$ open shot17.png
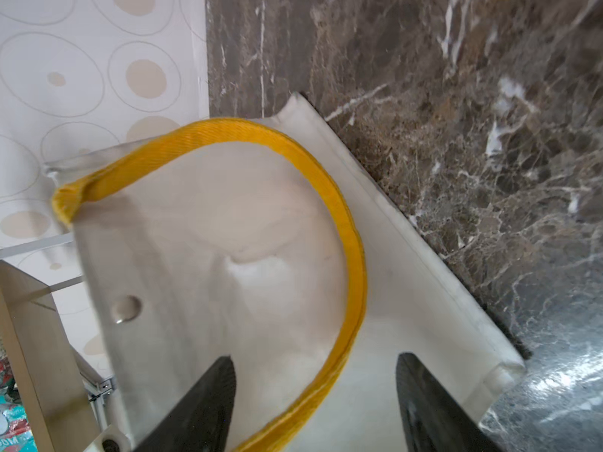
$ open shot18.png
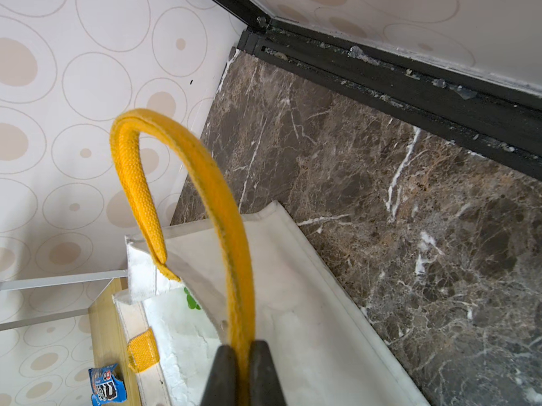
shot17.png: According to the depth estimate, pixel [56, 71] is 36.9 cm from the camera.
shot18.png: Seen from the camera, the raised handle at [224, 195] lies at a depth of 8.4 cm.
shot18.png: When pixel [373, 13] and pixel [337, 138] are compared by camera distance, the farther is pixel [337, 138].
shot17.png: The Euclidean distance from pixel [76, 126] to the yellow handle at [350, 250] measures 48.9 cm.
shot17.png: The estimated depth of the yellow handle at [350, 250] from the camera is 17.6 cm.
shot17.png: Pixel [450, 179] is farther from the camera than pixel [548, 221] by 3.9 cm.
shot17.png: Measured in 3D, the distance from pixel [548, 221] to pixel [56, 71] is 57.5 cm.
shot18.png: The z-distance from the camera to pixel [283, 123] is 43.8 cm.
